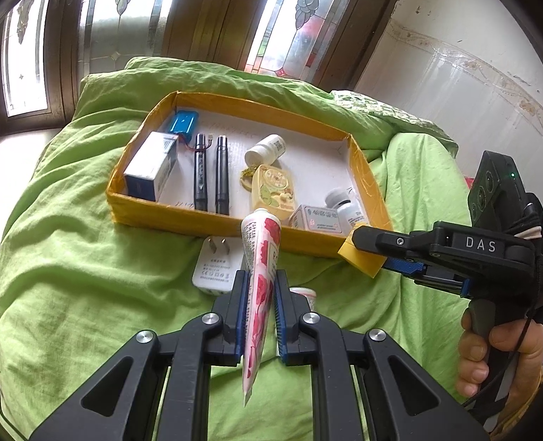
The green bed located at [76, 271] has a depth from the camera of 11.8 centimeters.
The rose-printed white tube located at [259, 289] sits 9.3 centimeters from the camera.
Between the spot at [185, 197] and the yellow tray located at [186, 221], the one more in the foreground is the yellow tray located at [186, 221].
The yellow tray located at [186, 221] and the green bed located at [76, 271] are 10.8 centimeters apart.
In this image, the depth of the spot at [259, 380] is roughly 13.9 centimeters.
